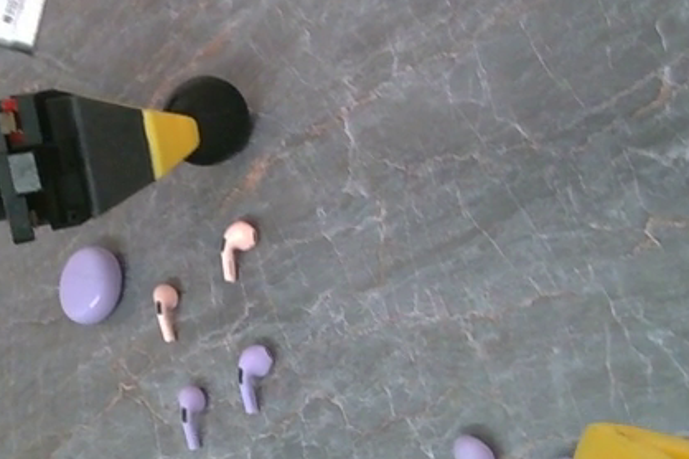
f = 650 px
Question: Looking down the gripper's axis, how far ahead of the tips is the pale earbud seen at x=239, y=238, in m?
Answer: 0.230m

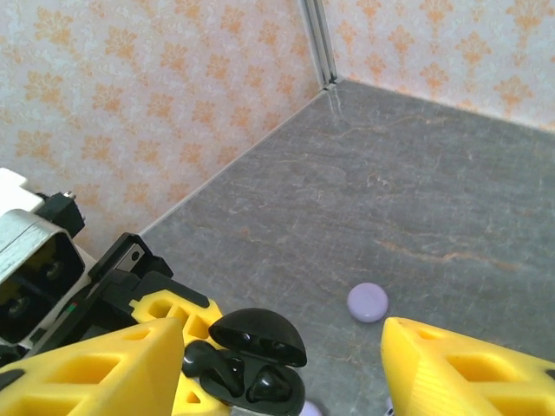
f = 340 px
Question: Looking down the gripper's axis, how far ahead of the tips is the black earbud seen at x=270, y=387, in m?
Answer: 0.026m

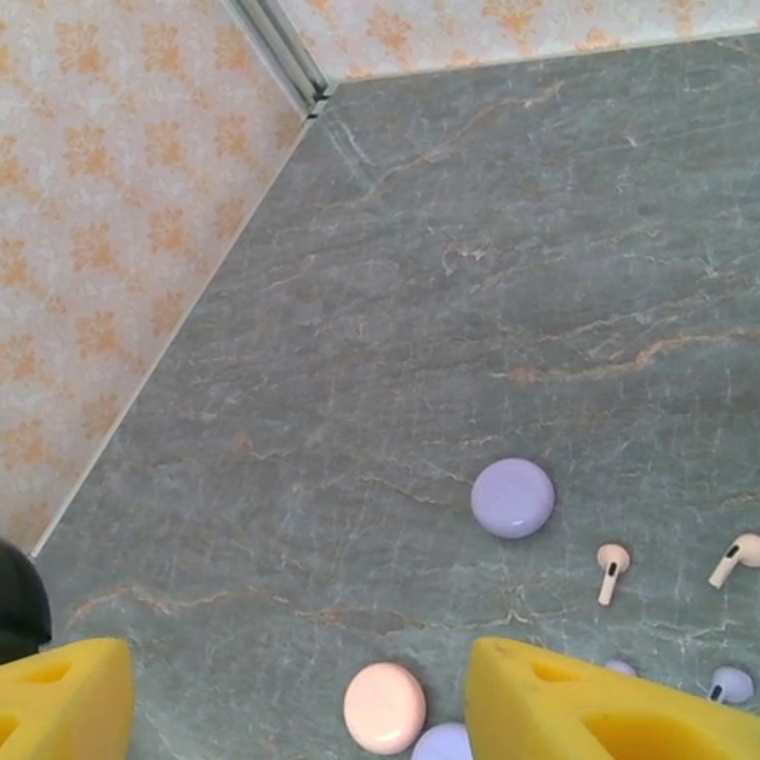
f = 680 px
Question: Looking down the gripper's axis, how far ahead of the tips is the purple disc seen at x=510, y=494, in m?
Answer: 0.275m

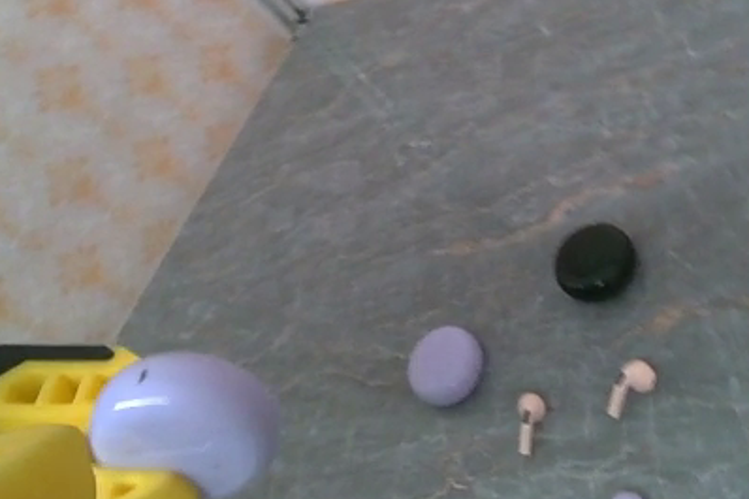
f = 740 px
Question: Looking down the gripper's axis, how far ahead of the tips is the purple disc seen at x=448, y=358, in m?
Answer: 0.284m

